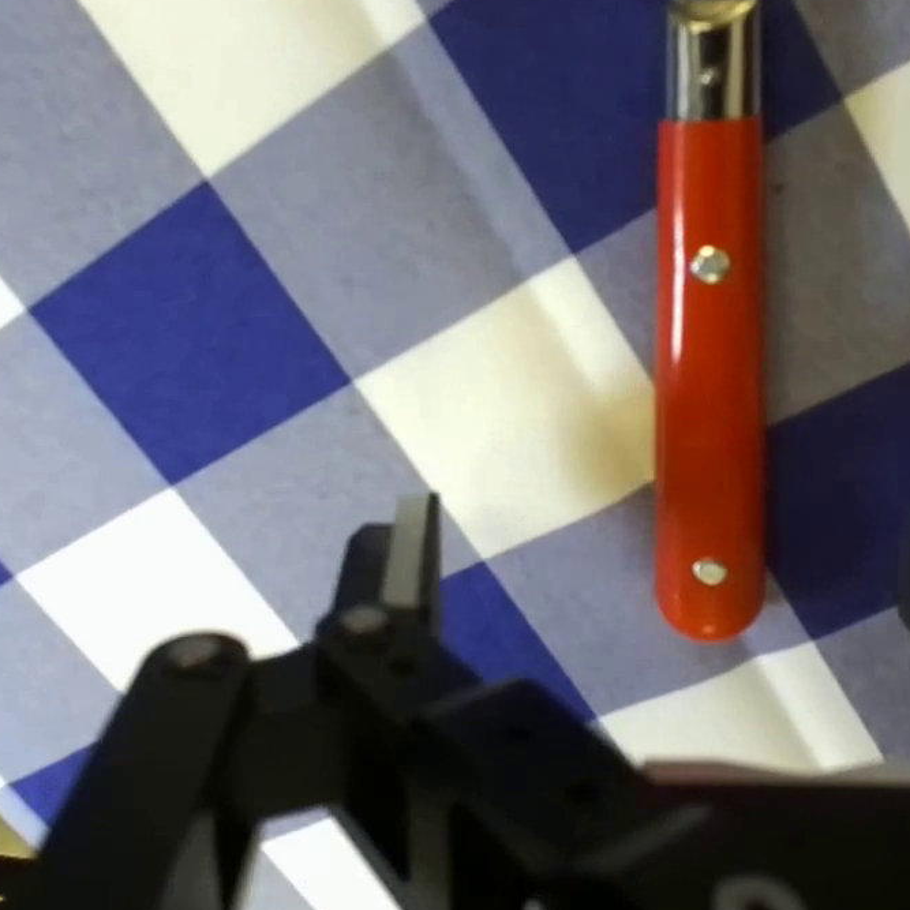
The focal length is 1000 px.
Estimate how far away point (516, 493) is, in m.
0.18
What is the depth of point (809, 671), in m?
0.19
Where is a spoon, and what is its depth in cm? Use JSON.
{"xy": [708, 373], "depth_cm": 15.4}
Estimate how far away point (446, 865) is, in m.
0.10
